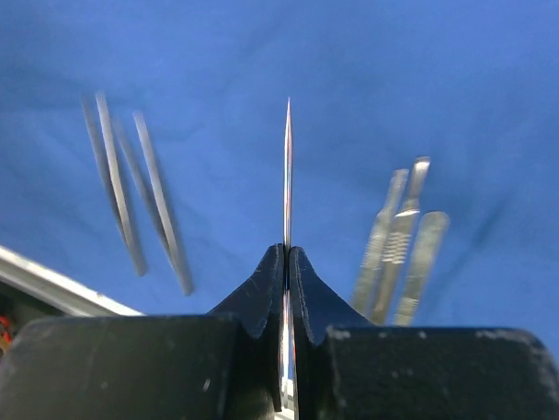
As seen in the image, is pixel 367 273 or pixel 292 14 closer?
pixel 292 14

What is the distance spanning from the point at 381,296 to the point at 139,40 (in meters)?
0.205

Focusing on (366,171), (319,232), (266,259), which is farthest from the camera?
(319,232)

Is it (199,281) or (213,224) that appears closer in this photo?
(213,224)

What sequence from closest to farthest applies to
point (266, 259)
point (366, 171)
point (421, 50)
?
point (266, 259) < point (421, 50) < point (366, 171)

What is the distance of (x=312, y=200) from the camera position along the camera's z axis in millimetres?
211

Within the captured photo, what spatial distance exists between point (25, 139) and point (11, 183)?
0.151ft

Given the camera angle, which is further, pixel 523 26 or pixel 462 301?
pixel 462 301

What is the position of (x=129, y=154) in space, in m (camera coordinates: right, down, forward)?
(-0.097, -0.036, 0.235)

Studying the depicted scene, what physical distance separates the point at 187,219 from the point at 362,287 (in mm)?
123

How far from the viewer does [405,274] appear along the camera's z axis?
0.213m

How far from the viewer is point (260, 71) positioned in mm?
188

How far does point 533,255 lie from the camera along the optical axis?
0.185m

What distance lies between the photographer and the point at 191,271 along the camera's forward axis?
0.263 m

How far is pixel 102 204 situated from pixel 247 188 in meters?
0.115

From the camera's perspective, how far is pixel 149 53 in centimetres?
20.2

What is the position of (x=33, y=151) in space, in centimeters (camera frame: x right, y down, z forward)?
(-17.4, -4.1, 25.9)

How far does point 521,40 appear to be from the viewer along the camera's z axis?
148 mm

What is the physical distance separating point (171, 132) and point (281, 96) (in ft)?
0.240

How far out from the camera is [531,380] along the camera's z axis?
0.029 m

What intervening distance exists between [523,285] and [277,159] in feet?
0.504

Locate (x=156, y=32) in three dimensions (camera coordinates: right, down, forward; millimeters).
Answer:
(-66, -95, 196)

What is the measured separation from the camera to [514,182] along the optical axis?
0.567 ft
